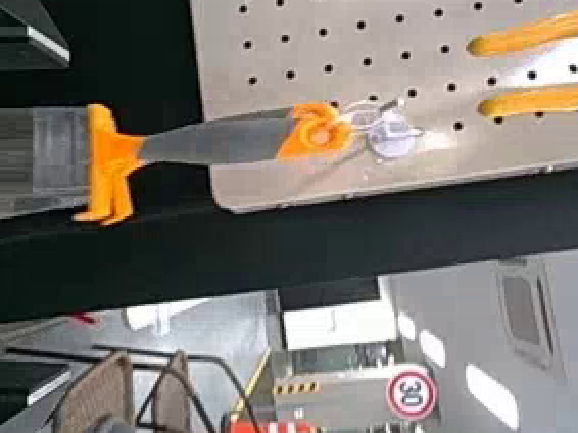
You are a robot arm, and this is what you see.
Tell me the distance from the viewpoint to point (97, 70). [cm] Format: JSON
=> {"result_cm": 38.5}
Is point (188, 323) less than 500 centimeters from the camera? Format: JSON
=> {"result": true}
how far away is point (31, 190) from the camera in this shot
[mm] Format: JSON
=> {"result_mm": 246}
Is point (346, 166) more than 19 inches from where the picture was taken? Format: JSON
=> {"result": false}
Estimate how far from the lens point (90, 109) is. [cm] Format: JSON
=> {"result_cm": 24.3}
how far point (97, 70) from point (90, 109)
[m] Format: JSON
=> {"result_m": 0.169}
